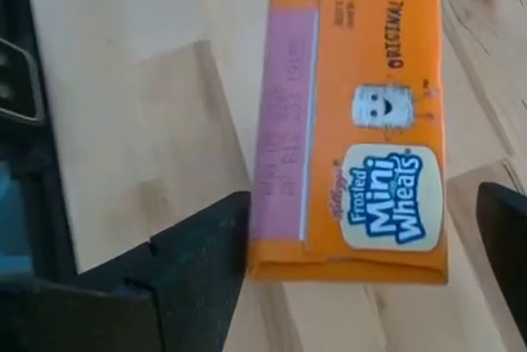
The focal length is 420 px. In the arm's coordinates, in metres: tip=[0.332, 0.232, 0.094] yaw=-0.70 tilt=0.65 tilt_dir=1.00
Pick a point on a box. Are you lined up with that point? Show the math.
Box: pixel (351, 135)
Going straight down, the gripper lands at: (366, 199)
Offset right in the image ≈ -0.002 m
Offset up in the image ≈ 0.012 m
Image right, in the arm's axes = (cos(yaw), sin(yaw)) = (cos(-0.70), sin(-0.70)) = (0.765, -0.644)
Image up, in the arm's axes = (-sin(yaw), cos(yaw)) = (0.644, 0.765)
Move = offset right × image right + offset up × image up = -0.002 × (0.765, -0.644) + 0.012 × (0.644, 0.765) = (0.006, 0.010) m
New position = tip + move = (0.332, 0.232) + (0.006, 0.010) = (0.338, 0.242) m
Distance to move = √(0.006² + 0.010²) = 0.012 m
Lined up (within 0.02 m)? 0.012 < 0.02, so yes
